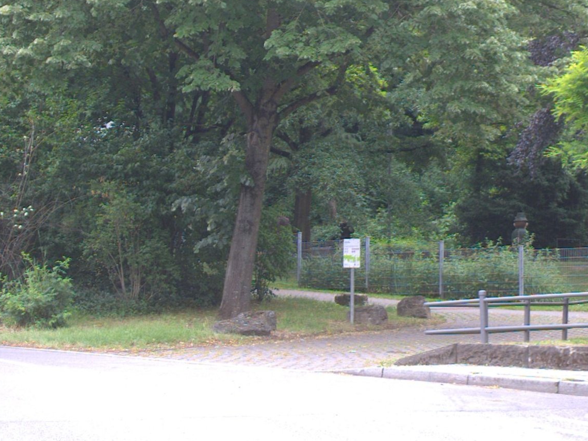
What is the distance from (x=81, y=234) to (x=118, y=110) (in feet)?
9.28

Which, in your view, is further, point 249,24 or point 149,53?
point 149,53

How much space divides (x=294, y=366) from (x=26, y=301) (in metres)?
7.35

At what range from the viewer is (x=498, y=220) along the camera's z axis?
60531 mm

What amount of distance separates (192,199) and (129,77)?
405 centimetres

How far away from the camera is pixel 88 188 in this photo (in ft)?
110

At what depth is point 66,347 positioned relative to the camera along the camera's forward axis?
984 inches

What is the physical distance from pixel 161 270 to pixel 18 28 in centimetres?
776

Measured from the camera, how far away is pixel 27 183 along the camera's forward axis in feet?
112

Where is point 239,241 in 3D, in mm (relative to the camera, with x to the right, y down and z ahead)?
(-980, 374, 31549)

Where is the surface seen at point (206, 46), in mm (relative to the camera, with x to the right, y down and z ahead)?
(-1504, -2969, 30394)

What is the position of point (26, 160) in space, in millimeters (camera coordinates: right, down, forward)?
(-5081, -1136, 33544)

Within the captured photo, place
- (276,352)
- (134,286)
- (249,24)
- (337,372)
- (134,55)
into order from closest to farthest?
(337,372)
(276,352)
(249,24)
(134,55)
(134,286)

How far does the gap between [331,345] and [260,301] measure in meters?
5.47

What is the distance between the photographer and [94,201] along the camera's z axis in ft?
111

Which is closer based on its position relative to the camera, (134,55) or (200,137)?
(134,55)

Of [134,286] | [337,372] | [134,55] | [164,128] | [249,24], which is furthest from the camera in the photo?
[164,128]

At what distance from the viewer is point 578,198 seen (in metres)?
61.7

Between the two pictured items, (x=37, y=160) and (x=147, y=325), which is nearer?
(x=147, y=325)

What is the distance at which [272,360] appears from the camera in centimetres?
2301

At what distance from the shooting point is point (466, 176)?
62055 millimetres

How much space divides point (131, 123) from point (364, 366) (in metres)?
17.6

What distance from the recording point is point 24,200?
108 ft
